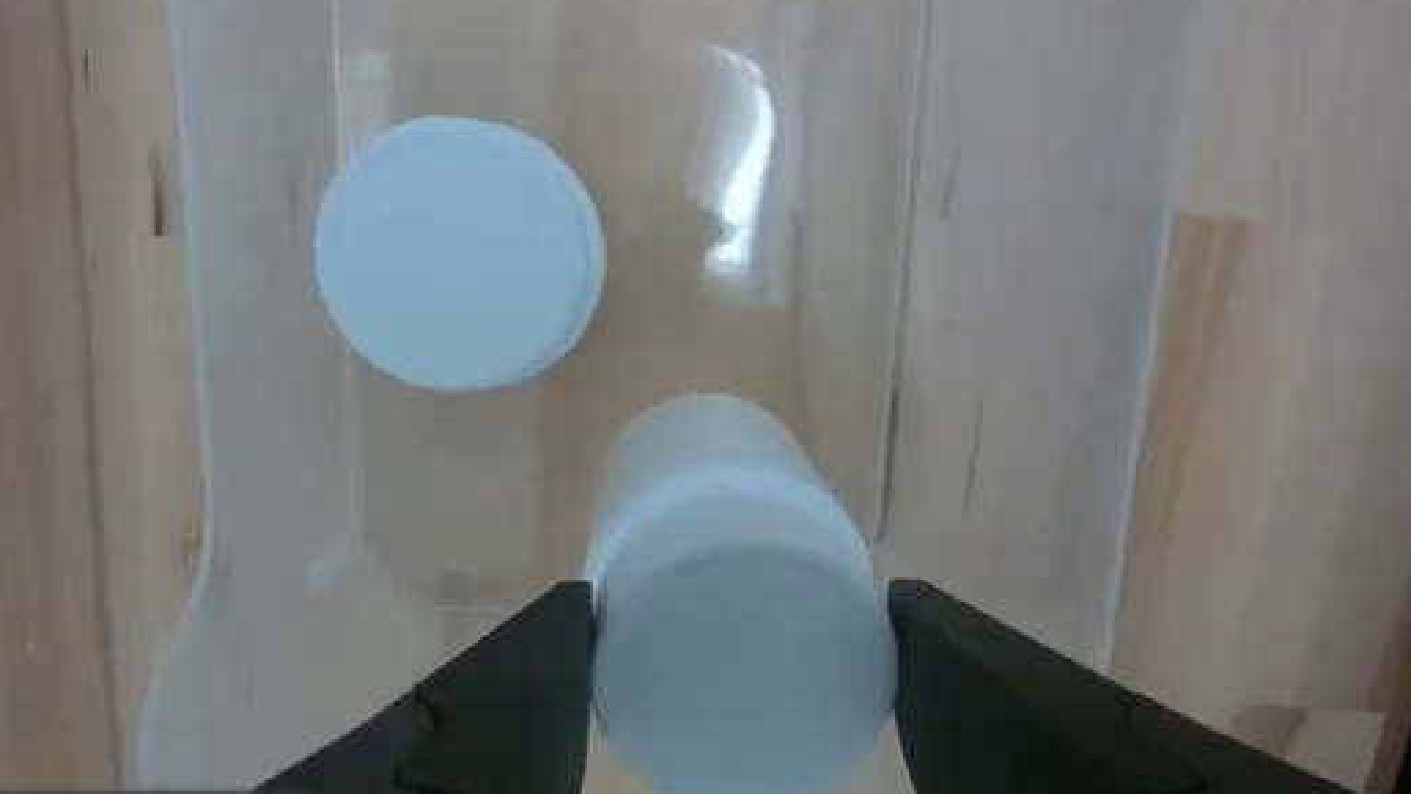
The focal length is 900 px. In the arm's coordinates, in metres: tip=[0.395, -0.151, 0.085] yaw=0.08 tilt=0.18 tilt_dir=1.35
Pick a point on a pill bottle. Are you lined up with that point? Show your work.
Pill bottle: pixel (734, 636)
Spot straight below the gripper: (742, 613)
Gap right in the picture ≈ -0.002 m
Gap up in the picture ≈ -0.001 m
Picture right, in the arm's axes = (cos(yaw), sin(yaw)) = (cos(0.08), sin(0.08)) = (0.997, 0.080)
Picture up, in the arm's axes = (-sin(yaw), cos(yaw)) = (-0.080, 0.997)
Move = gap right * picture right + gap up * picture up = -0.002 * (0.997, 0.080) + (-0.001) * (-0.080, 0.997) = (-0.002, -0.001) m
New position = tip + move = (0.395, -0.151) + (-0.002, -0.001) = (0.393, -0.152) m
Distance to move = sqrt((-0.002)^2 + (-0.001)^2) = 0.002 m
Lined up (within 0.02 m)? 0.002 < 0.02, so yes
